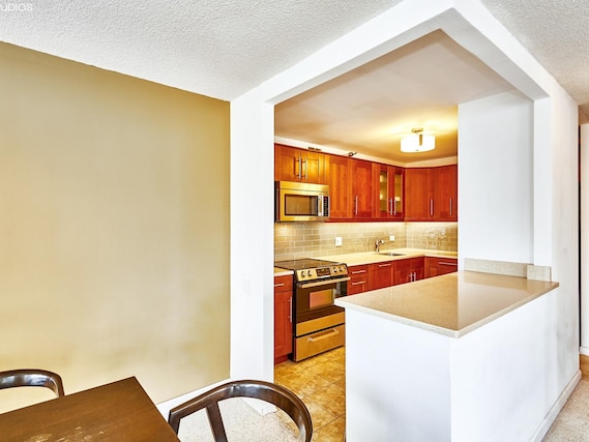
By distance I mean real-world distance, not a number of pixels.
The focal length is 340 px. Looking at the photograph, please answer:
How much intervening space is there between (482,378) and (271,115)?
6.67 ft

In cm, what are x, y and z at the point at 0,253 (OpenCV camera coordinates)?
(-162, 18, 181)

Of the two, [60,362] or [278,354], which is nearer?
[60,362]

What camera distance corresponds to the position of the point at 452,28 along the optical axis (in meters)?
1.54

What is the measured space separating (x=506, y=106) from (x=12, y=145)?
341 centimetres

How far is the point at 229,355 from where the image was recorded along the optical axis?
2.77 meters

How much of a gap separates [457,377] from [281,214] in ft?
8.18

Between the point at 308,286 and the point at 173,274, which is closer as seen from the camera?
the point at 173,274

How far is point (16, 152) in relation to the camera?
1.85 metres

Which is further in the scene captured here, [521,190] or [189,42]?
[521,190]

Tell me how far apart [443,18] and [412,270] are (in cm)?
385

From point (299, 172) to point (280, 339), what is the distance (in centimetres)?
187

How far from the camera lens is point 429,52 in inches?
82.6

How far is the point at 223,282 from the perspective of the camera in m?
2.74

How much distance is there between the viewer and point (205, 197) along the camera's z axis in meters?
2.63

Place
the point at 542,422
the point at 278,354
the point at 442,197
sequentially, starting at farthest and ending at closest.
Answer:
the point at 442,197 → the point at 278,354 → the point at 542,422

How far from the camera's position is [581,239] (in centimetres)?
364

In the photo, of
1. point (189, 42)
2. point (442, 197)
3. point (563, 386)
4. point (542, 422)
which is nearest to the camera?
point (189, 42)

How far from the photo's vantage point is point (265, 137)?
248cm

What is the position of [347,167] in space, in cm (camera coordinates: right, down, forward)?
(70, -72, 458)

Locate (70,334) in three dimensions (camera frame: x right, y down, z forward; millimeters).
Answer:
(-1361, 692, 2020)

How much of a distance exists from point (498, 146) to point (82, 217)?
3106 mm

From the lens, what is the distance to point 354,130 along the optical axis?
3.73 metres
